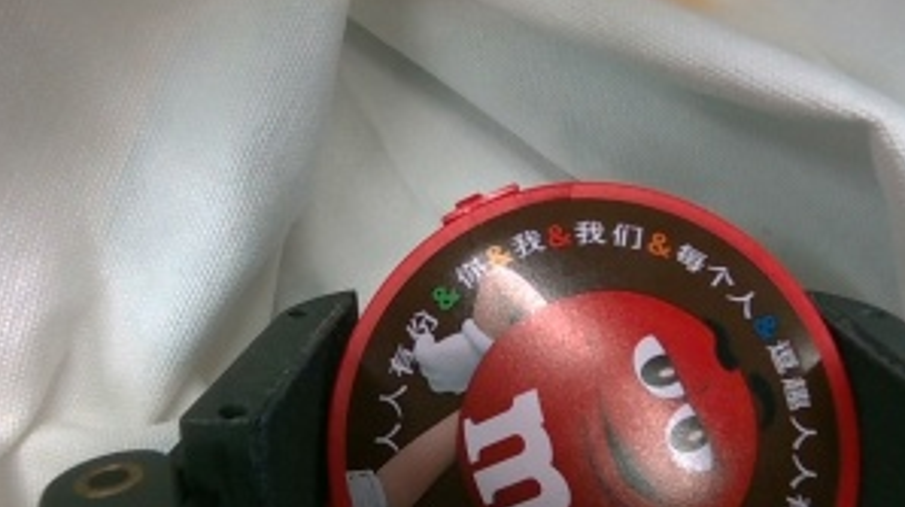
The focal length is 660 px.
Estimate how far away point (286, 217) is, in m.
0.127
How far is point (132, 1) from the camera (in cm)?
10.7
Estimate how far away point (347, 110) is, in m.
0.161
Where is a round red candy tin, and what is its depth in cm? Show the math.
Location: (593, 441)
Endpoints: (332, 418), (854, 418)
Size in pixels = 854 − 332 = 522 px
Actual size ≈ 6.2 cm
Distance = focal length × actual size / size in pixels = 660 × 6.2 / 522 = 7.8 cm
